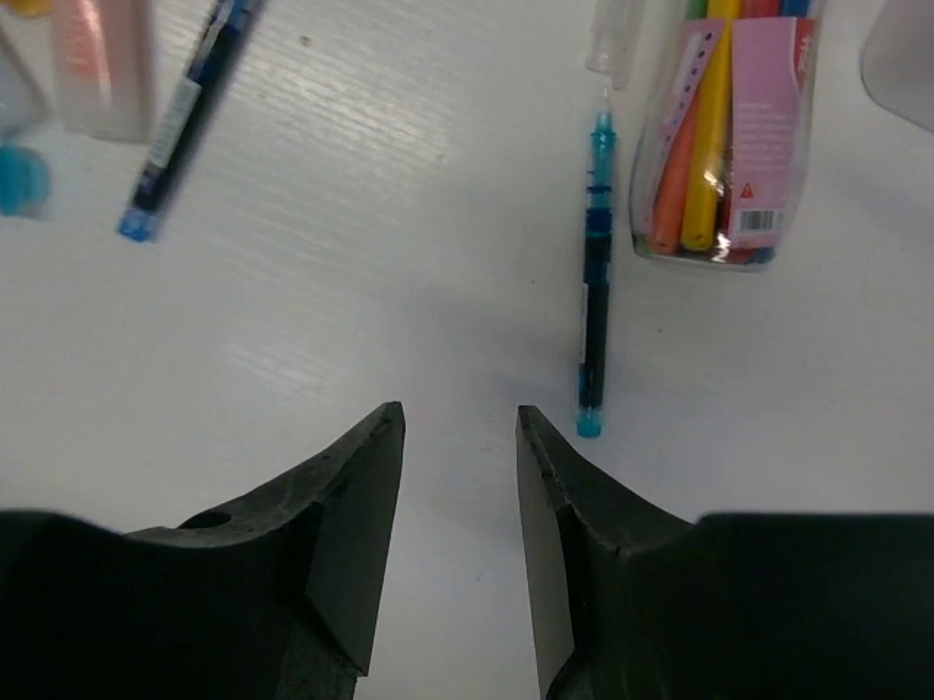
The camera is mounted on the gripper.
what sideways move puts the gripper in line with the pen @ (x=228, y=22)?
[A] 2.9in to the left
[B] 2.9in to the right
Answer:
[A] 2.9in to the left
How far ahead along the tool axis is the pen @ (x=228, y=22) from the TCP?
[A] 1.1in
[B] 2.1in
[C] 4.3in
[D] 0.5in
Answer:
[C] 4.3in
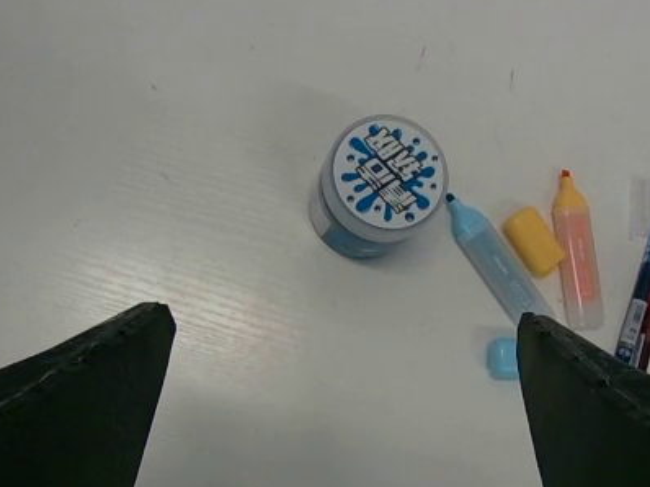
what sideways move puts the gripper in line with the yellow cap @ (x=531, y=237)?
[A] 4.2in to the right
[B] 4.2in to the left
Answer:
[A] 4.2in to the right
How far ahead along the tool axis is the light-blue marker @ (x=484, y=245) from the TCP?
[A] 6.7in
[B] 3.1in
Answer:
[A] 6.7in
